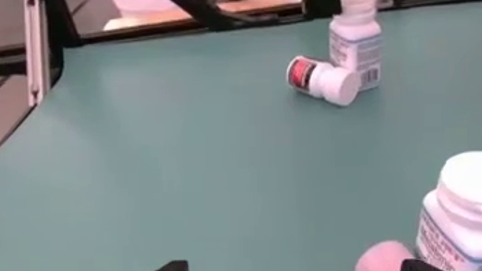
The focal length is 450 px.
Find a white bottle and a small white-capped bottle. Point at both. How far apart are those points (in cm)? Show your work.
White bottle: at (475, 238), depth ≈ 20.4 cm
Small white-capped bottle: at (326, 81), depth ≈ 42.1 cm
Difference in the image plane ≈ 13.3 cm
Depth difference = 42.1 - 20.4 = 21.7 cm
Distance = √(difference in the image plane² + depth difference²) = √(13.3² + 21.7²) = 25.5 cm
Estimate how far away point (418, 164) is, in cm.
34.8
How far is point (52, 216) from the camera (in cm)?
36.4
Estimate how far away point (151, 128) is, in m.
0.446
